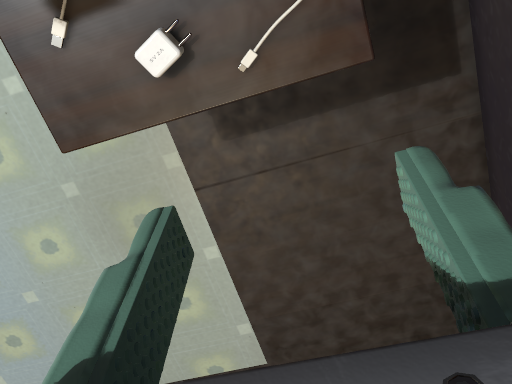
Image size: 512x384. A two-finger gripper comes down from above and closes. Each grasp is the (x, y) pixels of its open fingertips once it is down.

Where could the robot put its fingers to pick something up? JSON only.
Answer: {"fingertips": [[147, 24], [186, 65]]}

